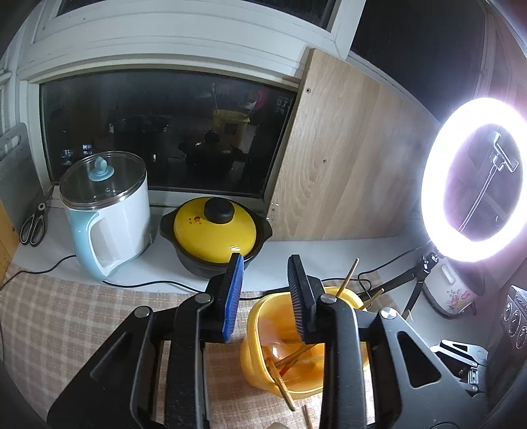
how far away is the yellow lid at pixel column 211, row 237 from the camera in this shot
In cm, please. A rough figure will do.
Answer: 29 centimetres
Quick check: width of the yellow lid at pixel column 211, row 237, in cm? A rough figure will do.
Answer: 14 centimetres
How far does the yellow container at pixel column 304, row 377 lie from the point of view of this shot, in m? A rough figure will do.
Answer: 0.21 metres
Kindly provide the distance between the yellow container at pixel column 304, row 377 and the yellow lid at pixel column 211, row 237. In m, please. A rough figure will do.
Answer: 0.26 metres
